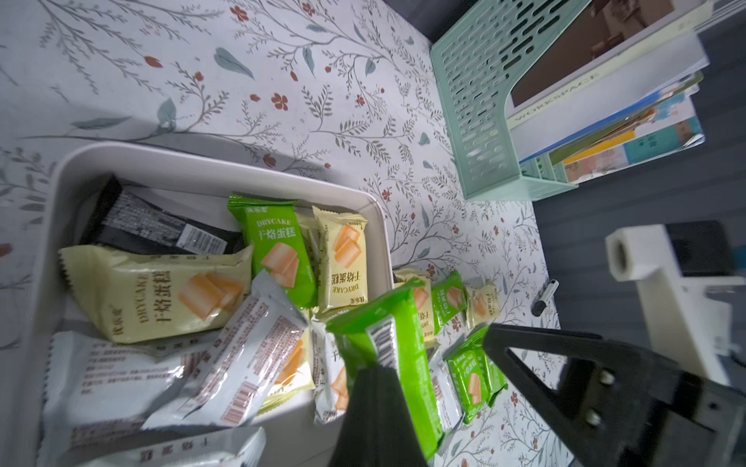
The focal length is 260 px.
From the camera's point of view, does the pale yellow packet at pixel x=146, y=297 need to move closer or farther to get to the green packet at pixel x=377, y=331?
Closer.
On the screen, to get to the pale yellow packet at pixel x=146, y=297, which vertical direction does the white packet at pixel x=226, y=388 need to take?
Up.
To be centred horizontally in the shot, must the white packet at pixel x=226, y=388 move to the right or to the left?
Right.
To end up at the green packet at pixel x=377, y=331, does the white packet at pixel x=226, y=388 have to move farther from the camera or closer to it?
Closer.
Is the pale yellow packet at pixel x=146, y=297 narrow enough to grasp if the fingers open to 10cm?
Yes.
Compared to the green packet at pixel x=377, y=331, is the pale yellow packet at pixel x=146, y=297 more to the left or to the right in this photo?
Left.
